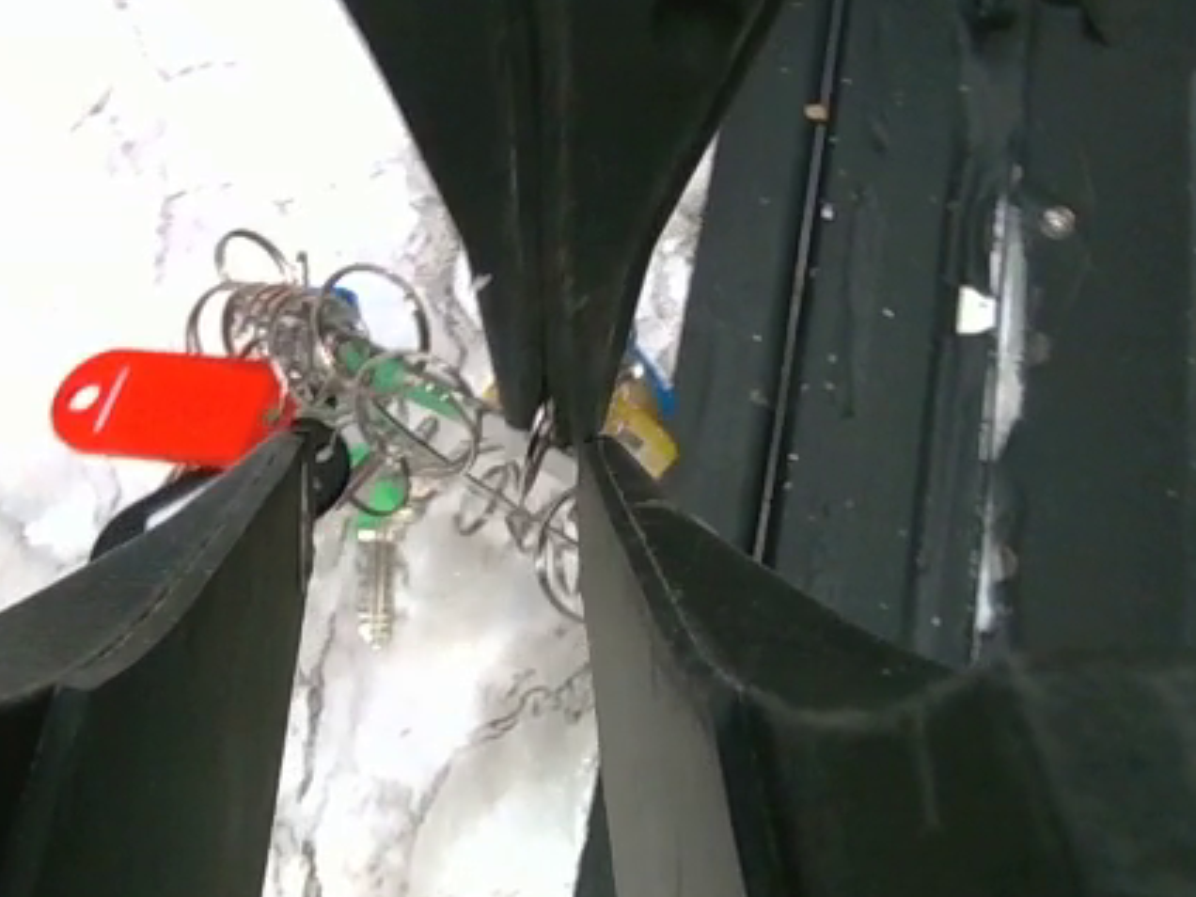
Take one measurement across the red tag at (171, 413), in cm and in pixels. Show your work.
Actual size ≈ 2.0 cm
Edge pixels: (168, 461), (177, 354)
Apparent size = √((177 - 168)² + (461 - 354)²) = 107 px
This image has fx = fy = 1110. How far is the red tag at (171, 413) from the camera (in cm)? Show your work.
Distance from the camera = focal length × actual size / apparent size = 1110 × 2.0 / 107 = 20.7 cm
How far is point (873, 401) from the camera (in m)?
0.338
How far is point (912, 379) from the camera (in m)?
0.341
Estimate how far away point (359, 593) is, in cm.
30.6
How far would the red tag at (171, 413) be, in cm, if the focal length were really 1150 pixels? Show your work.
Distance from the camera = focal length × actual size / apparent size = 1150 × 2.0 / 107 = 21.5 cm
